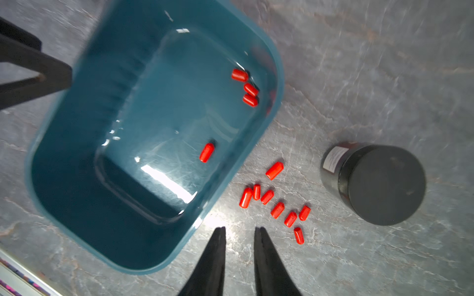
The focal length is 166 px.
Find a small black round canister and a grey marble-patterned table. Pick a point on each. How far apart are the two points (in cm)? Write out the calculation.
Small black round canister: at (384, 184), depth ~ 14.9 cm
Grey marble-patterned table: at (384, 256), depth ~ 21.4 cm
Offset across the image ~ 11.7 cm
Depth offset = 21.4 - 14.9 = 6.5 cm
Distance = sqrt(offset across the image**2 + depth offset**2) = sqrt(11.7**2 + 6.5**2) = 13.4 cm
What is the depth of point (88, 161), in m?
0.208
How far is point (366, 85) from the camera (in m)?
0.198
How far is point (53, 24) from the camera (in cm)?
20.6
